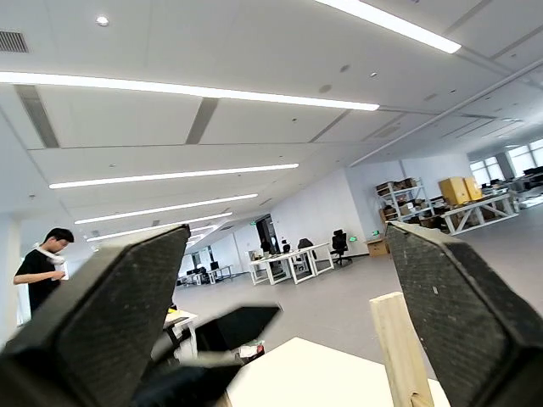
What depth does the camera see pixel (x=460, y=375) at?
Roughly 2.4 inches.
Need depth of pixel (x=151, y=303) from the camera.
Roughly 2.9 inches.
please estimate depth for pixel (x=103, y=266)
Roughly 2.4 inches.
Work out how far pixel (x=319, y=352) is from the camera's viewpoint.
Roughly 28.8 inches.
Who is nearer to the camera, pixel (x=148, y=317) or pixel (x=148, y=34)?
Pixel (x=148, y=317).
depth from camera for pixel (x=69, y=36)
Roughly 58.7 inches.
